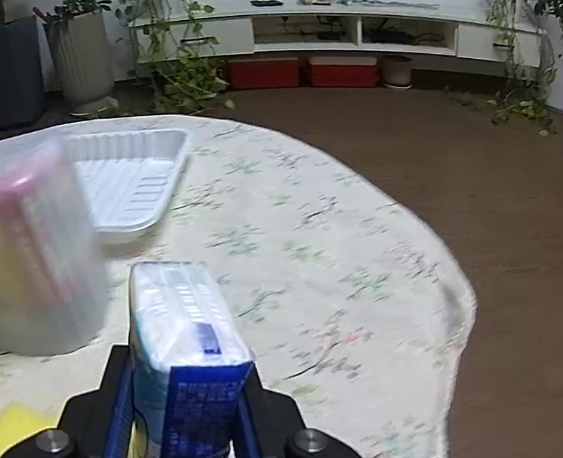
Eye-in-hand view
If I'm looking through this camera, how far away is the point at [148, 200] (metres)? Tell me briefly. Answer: Close to 0.41 meters.
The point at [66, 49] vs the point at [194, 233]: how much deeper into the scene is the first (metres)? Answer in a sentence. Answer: My estimate is 1.30 meters.
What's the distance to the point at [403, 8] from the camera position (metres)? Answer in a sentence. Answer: It's about 1.86 meters away.
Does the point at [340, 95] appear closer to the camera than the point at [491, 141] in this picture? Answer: No.
